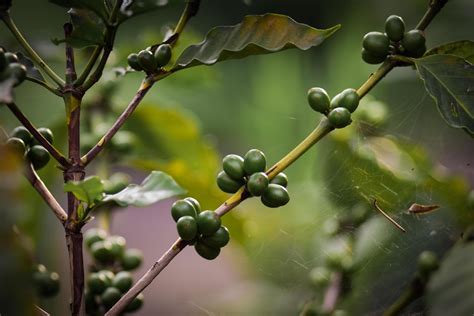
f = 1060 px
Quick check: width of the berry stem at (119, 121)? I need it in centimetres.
Maybe 0.4 centimeters.
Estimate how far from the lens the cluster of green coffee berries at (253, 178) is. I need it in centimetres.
58.7 centimeters or so.
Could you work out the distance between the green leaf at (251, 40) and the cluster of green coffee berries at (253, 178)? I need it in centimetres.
Estimated: 7.8 centimeters.
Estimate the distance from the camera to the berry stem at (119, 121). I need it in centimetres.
I'd estimate 59.2 centimeters.
